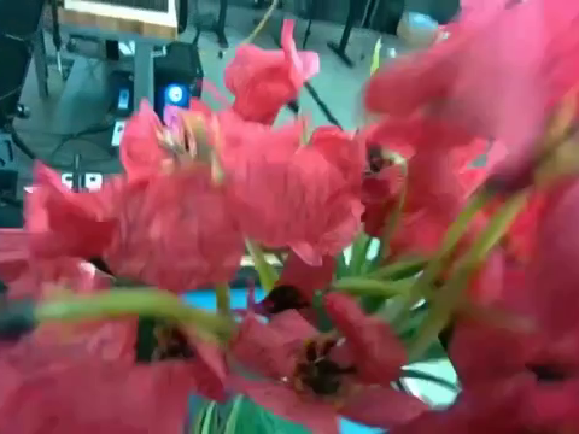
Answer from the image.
Prompt: Find the real distance, not the image one, between the spot at <368, 28> and the spot at <326, 72>. Don't use digits.
Response: one hundred fifty-seven centimetres

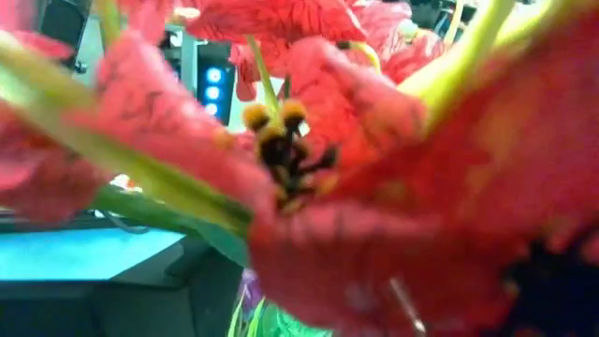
Prompt: Find the real distance, not the image one, between the spot at <99, 272> and the spot at <201, 51>. Don't use digits.
Response: one hundred sixty-six centimetres

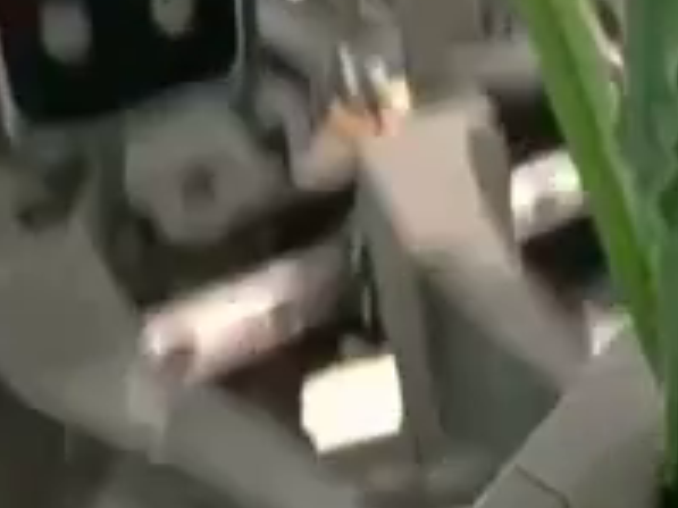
Prompt: Find the real distance, not the image one, between the spot at <410, 219> and the spot at <39, 404>. Don't use digits.
Response: six centimetres

